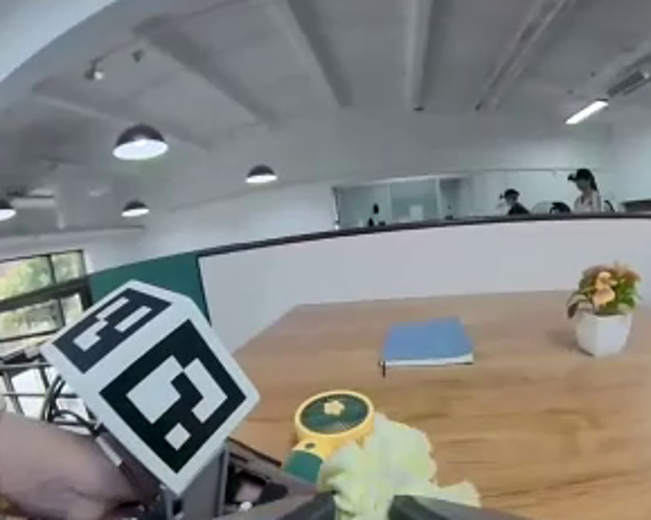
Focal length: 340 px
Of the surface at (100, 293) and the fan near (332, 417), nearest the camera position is the fan near (332, 417).
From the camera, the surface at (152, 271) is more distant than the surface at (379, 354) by 770 mm.
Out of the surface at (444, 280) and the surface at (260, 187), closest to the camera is the surface at (444, 280).
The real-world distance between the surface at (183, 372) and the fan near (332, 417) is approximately 195 mm.
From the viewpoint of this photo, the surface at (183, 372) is 150 mm away.
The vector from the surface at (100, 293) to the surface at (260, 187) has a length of 4892 mm.
